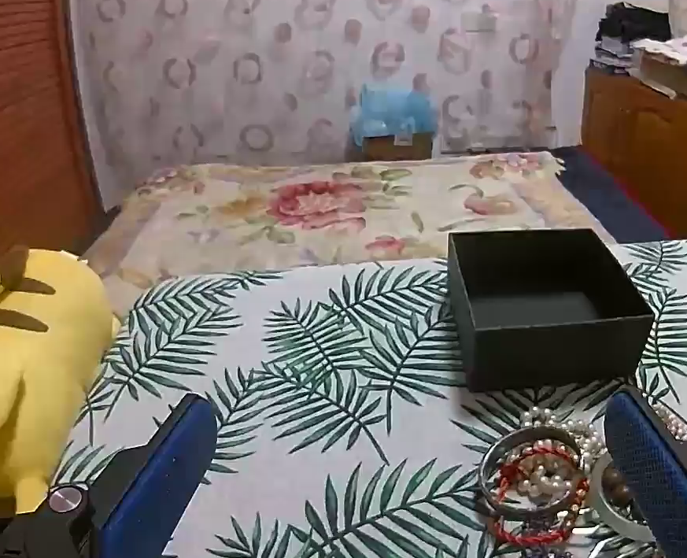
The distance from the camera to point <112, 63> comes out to 1.90 m.
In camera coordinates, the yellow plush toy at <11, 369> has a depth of 0.47 m.
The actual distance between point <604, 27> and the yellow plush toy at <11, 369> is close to 2.50 m.
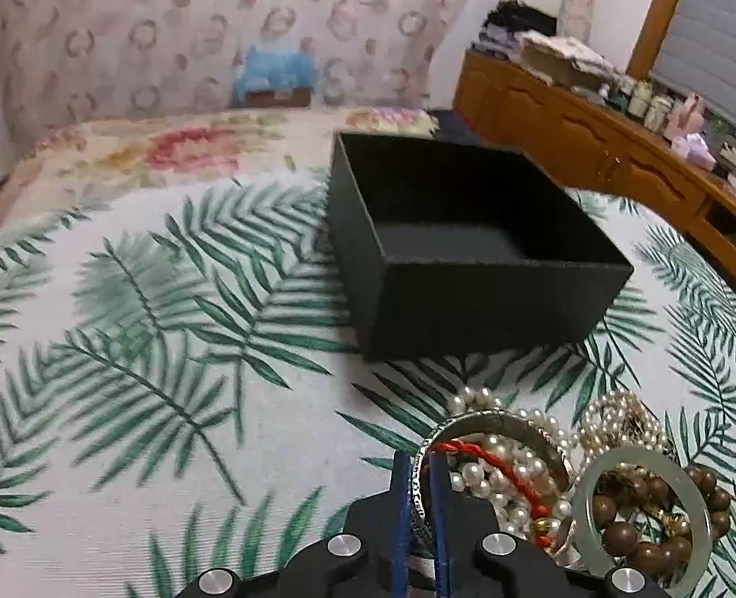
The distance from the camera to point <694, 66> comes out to 1.17 m.
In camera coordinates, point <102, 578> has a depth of 0.09 m.
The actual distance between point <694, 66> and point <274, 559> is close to 2.11 m.
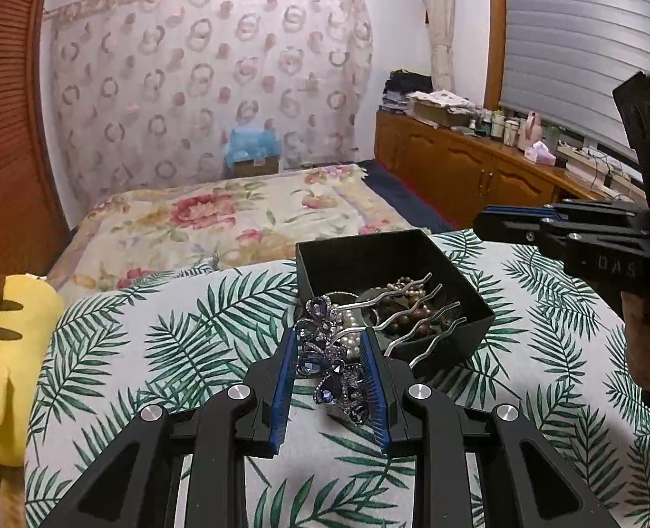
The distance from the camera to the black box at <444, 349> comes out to 0.19 m.
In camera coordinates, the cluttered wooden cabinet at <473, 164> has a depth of 1.37 m.
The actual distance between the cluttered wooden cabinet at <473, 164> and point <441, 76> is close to 0.88 m.
